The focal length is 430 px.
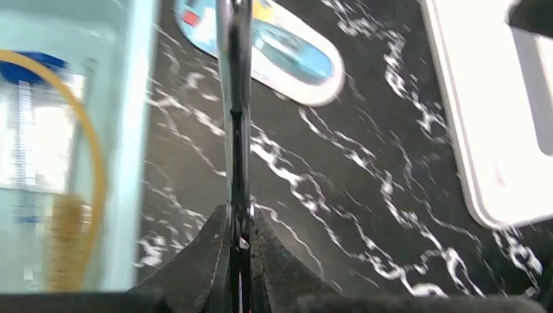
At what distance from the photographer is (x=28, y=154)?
1.025ft

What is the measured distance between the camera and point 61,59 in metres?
0.316

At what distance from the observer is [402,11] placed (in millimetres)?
450

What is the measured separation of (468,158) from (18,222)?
1.358 feet

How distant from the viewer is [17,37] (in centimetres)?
32.2

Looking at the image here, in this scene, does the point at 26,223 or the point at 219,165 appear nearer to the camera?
the point at 26,223

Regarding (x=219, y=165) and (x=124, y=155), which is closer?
(x=124, y=155)

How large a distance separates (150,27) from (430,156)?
0.318m

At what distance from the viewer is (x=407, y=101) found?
1.438ft

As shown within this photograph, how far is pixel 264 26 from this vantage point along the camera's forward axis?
15.31 inches

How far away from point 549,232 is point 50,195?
497mm

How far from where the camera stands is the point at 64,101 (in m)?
0.326

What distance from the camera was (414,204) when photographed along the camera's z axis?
0.426 meters

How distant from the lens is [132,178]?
0.205 metres

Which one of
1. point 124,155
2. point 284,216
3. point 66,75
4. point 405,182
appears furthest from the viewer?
point 405,182

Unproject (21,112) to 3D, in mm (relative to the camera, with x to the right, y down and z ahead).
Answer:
(-197, -34, 315)

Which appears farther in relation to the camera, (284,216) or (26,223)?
(284,216)

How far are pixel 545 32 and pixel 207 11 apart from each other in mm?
279

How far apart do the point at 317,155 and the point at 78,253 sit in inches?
8.63

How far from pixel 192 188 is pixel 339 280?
158 millimetres

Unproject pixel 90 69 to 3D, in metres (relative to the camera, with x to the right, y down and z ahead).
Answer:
(-0.151, -0.070, 0.336)

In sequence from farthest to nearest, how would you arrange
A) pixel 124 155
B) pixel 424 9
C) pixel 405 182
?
pixel 424 9
pixel 405 182
pixel 124 155

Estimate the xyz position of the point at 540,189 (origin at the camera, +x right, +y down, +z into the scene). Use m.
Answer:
(0.275, 0.034, 0.461)
